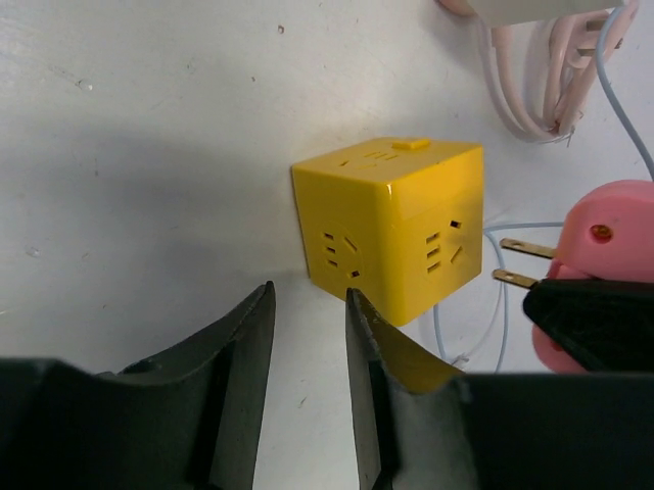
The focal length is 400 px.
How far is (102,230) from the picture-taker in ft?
0.441

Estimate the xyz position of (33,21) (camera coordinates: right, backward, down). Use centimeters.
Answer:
(-8.2, -11.1, -6.3)

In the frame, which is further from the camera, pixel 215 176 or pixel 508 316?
pixel 508 316

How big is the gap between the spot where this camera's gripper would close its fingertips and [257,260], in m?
0.037

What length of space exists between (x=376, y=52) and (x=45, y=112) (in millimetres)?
137

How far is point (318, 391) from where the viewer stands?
221 millimetres

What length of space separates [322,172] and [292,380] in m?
0.112

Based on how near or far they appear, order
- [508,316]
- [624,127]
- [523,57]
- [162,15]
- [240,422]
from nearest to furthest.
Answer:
1. [240,422]
2. [162,15]
3. [523,57]
4. [508,316]
5. [624,127]

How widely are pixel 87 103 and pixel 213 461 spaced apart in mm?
112

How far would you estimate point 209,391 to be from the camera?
63 mm

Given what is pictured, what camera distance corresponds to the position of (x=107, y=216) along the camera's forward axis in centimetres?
13.4

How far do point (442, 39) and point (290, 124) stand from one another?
4.17 inches

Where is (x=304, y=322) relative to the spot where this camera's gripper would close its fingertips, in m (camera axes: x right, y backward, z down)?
(-0.005, -0.052, 0.020)

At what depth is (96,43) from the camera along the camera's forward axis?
12.0 centimetres

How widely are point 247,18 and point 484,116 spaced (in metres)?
0.167

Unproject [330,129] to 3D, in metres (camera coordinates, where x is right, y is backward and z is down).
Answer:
(0.002, -0.181, -0.054)

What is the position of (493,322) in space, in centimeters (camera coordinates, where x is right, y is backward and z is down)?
(13.9, -33.1, 6.2)

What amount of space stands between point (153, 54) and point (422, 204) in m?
0.104

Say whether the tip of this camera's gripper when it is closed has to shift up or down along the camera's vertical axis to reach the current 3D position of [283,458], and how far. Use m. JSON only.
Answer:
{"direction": "down", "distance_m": 0.098}

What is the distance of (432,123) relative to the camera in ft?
0.731

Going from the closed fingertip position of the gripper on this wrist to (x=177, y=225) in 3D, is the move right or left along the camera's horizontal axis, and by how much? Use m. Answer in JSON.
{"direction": "left", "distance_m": 0.050}

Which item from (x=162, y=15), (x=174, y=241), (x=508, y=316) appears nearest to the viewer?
(x=162, y=15)

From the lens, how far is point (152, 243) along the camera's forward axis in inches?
5.74

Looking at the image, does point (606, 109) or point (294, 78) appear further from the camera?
point (606, 109)

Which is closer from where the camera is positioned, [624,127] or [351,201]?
[351,201]

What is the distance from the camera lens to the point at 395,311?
0.495 ft

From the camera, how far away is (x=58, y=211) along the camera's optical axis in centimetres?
12.5
